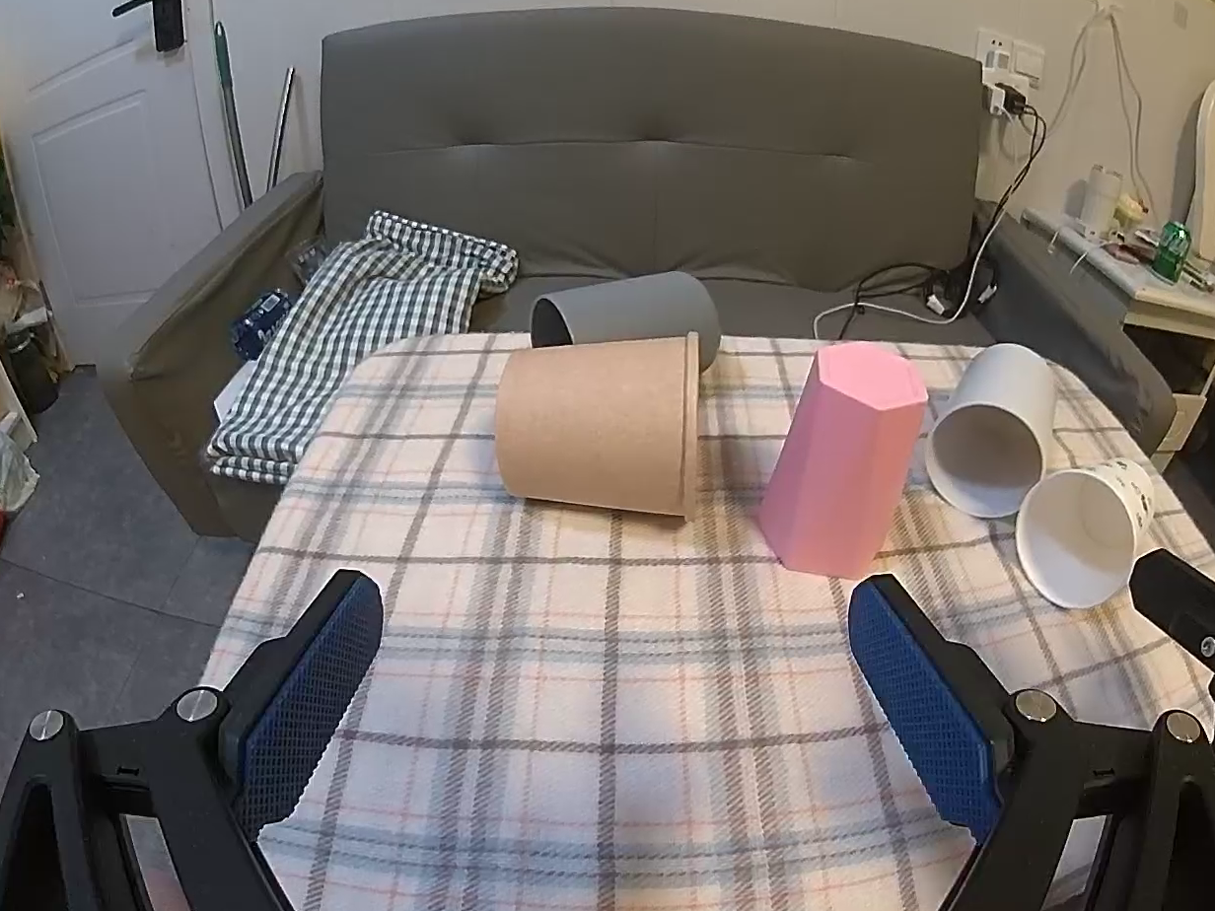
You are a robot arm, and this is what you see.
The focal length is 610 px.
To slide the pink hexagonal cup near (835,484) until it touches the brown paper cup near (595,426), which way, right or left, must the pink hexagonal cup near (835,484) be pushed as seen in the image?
left
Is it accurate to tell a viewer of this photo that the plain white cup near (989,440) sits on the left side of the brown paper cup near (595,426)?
no
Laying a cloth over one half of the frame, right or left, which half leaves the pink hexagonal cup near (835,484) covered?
right
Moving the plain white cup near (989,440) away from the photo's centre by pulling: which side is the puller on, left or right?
right
